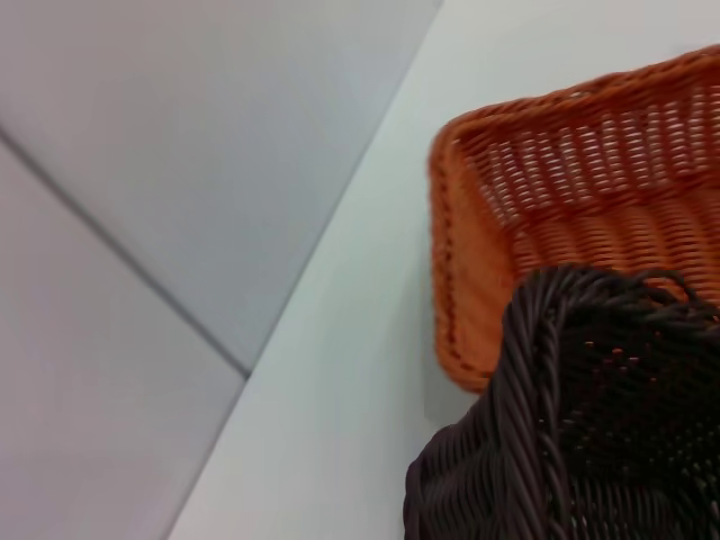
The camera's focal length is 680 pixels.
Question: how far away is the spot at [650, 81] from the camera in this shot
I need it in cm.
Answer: About 44.6 centimeters from the camera.

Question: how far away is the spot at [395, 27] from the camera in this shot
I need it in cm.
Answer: About 68.1 centimeters from the camera.

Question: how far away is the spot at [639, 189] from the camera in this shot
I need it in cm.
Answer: About 47.4 centimeters from the camera.

